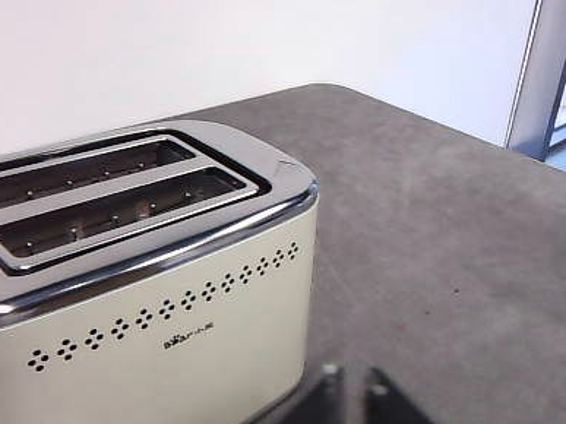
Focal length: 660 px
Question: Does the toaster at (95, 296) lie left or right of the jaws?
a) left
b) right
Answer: a

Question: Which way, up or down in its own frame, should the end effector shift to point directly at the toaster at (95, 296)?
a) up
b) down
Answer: b

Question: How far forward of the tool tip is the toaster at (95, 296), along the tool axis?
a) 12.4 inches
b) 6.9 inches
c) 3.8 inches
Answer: b

